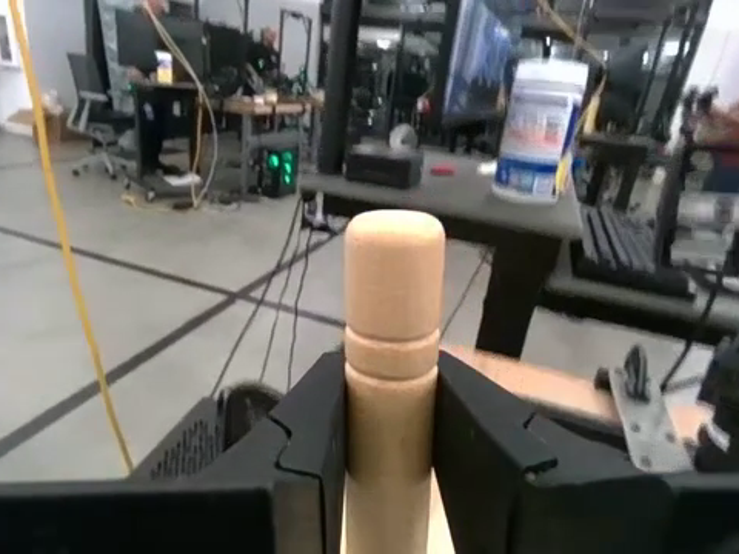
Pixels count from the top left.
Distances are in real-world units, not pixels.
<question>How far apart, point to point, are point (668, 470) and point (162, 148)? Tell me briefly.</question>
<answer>Straight-line distance, point (668, 470) to point (162, 148): 4.36 metres.</answer>
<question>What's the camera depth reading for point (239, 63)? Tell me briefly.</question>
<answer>The z-distance from the camera to point (239, 63) is 3.96 metres.</answer>
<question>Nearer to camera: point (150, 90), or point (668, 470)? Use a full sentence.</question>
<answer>Of point (150, 90) and point (668, 470), nearest the camera position is point (668, 470).</answer>
